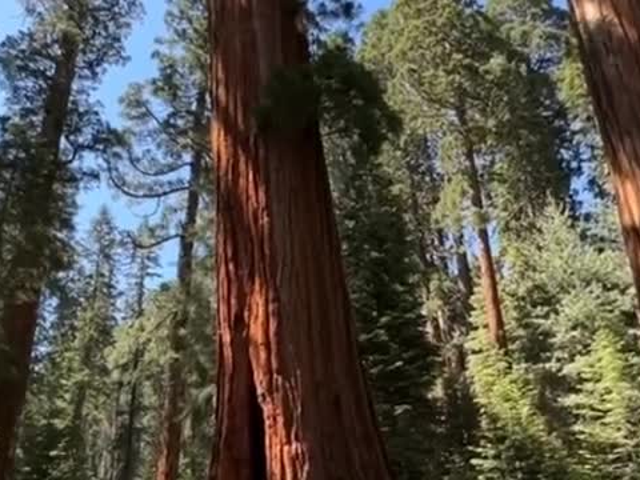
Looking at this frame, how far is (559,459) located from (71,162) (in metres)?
7.64

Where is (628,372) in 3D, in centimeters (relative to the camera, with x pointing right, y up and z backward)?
(447, -192, -1110)

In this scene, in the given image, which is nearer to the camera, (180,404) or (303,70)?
(303,70)

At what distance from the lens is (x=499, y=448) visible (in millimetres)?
11070

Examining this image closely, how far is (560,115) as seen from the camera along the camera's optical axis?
23.8 meters

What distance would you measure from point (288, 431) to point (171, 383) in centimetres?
1061

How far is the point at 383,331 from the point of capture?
12345mm

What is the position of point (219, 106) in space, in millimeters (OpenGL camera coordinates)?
(-489, 651, -3709)

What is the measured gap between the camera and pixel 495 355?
48.9ft

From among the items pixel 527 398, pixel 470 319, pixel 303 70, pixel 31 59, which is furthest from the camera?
pixel 470 319

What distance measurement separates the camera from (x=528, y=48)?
23.7 m

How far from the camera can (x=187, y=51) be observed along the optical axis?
14.7 meters

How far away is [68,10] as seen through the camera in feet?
31.8

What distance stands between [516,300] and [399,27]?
7974 mm

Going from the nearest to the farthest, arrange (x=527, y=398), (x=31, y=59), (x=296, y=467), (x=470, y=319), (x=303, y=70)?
(x=296, y=467) → (x=303, y=70) → (x=31, y=59) → (x=527, y=398) → (x=470, y=319)

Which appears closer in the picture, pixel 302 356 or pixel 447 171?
pixel 302 356

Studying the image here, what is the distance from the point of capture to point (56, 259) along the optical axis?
870cm

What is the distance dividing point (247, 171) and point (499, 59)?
58.2 ft

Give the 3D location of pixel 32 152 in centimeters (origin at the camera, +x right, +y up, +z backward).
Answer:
(-336, 102, -892)

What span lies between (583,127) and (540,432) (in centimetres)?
1265

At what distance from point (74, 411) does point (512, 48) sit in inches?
773

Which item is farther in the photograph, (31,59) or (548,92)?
(548,92)

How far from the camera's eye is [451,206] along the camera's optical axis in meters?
19.2
